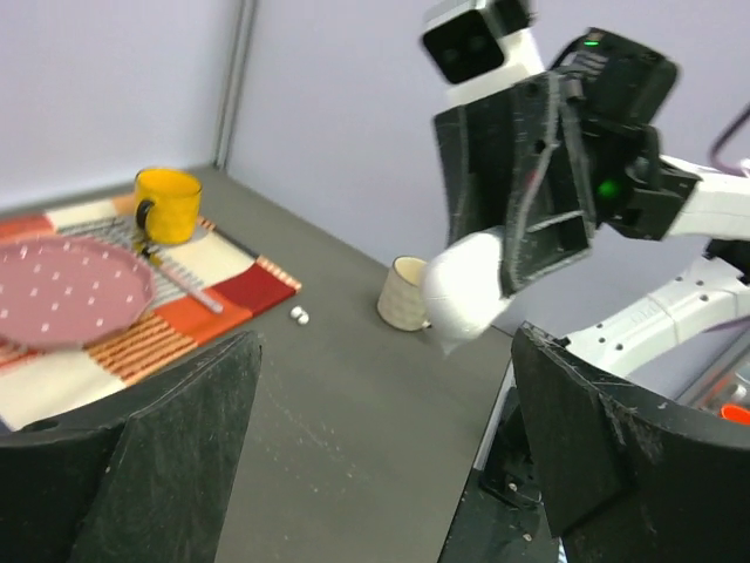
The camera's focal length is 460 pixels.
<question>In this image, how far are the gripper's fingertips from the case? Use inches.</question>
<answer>Around 2 inches, I'd say.</answer>
